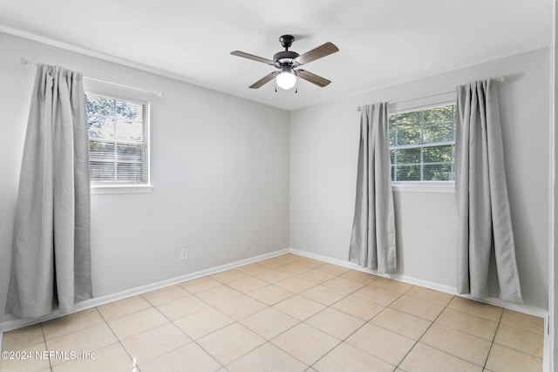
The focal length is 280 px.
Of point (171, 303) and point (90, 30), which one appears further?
point (171, 303)

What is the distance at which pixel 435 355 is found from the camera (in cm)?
206

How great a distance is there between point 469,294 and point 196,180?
335cm

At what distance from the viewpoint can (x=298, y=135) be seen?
4.70 m

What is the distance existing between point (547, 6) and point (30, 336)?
180 inches

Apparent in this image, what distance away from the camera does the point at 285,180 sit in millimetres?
4797

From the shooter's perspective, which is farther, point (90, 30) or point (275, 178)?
point (275, 178)

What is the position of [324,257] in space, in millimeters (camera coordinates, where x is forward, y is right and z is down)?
(4363, 706, 1102)

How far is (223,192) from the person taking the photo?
392cm

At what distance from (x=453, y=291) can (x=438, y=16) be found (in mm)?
2727

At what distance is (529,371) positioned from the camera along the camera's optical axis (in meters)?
1.88

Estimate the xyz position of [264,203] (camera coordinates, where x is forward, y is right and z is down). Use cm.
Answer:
(446, -23, 28)

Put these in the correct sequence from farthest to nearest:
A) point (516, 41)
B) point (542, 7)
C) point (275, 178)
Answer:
point (275, 178) → point (516, 41) → point (542, 7)

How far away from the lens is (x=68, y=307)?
2.44m

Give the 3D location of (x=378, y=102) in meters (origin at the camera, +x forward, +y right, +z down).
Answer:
(3.66, 1.29, -1.08)

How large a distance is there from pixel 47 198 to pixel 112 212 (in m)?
0.61

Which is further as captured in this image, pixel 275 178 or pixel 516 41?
pixel 275 178

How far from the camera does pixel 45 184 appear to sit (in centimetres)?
237

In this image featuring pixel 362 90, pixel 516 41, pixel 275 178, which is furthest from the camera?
pixel 275 178

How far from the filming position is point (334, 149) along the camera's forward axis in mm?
4199

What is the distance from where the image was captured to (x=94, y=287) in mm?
2805

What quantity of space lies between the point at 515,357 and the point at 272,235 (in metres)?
3.17

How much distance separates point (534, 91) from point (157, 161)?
3865 millimetres
